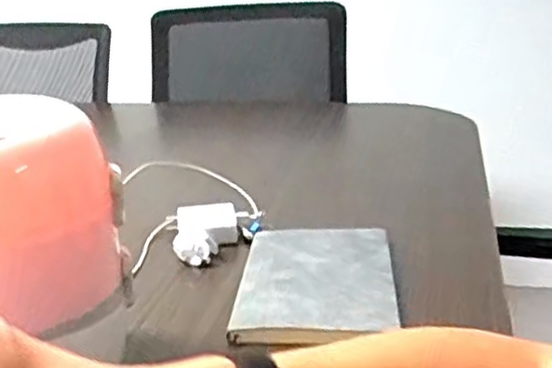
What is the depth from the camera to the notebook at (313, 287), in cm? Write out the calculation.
Opposite edges: (232, 306), (398, 306)
True size parallel to the image plane ≈ 16.1 cm
Size in pixels = 398 - 232 = 166 px
Focal length ≈ 720 px
Depth = focal length * true size / size in pixels = 720 * 16.1 / 166 = 69.8 cm
